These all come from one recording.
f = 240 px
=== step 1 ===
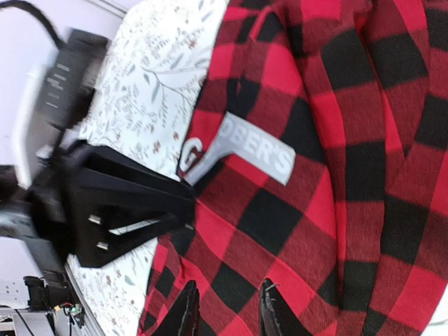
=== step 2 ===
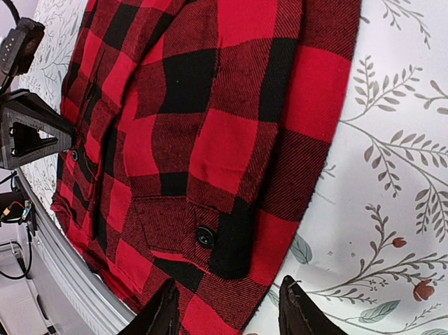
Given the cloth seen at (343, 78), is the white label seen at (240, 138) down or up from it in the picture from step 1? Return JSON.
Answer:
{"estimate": "down"}
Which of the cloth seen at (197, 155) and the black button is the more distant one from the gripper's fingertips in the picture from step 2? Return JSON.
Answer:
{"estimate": "cloth"}
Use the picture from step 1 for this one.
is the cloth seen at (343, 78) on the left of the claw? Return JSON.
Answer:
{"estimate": false}
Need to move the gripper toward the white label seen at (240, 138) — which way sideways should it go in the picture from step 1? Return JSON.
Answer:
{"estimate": "right"}
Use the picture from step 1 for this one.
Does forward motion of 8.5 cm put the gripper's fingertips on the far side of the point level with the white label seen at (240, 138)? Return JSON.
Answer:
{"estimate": false}
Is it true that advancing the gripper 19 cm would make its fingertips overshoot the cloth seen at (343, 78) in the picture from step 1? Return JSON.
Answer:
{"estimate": true}
